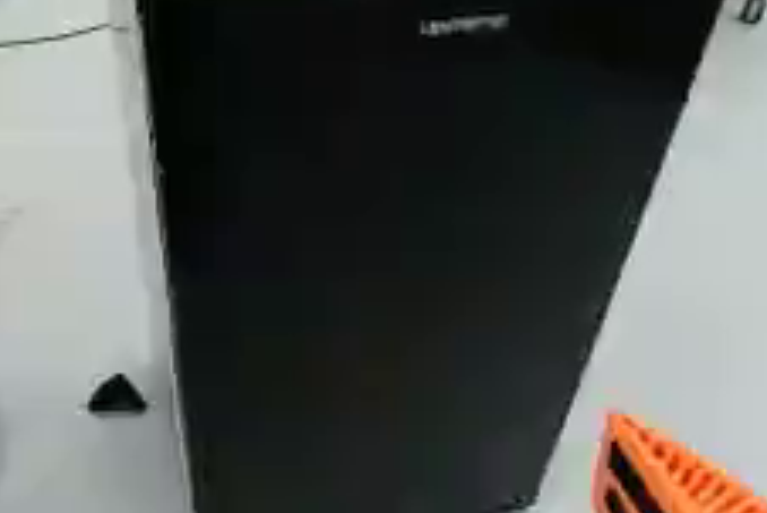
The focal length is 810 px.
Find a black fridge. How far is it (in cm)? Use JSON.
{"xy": [415, 18], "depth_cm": 56.7}
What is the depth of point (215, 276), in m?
0.68
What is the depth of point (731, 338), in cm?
131.6
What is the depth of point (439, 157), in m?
0.65
